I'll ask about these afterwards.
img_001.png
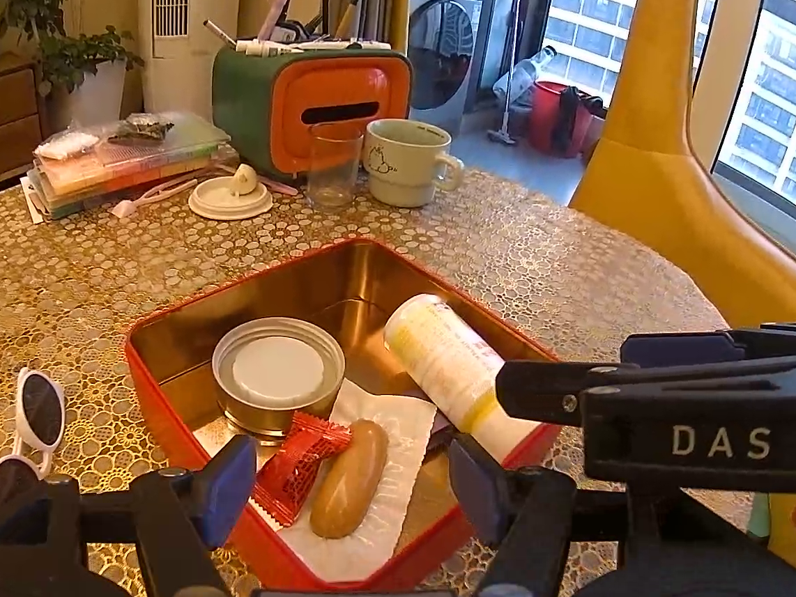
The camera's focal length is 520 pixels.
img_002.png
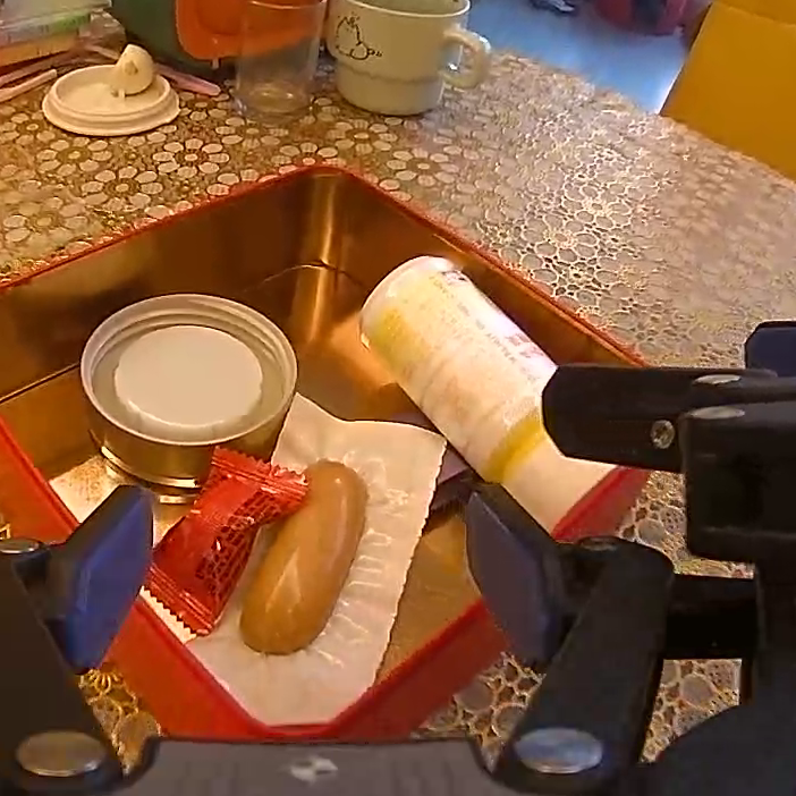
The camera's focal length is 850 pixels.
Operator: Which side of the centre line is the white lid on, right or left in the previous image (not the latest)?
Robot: left
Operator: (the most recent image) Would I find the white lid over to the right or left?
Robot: left
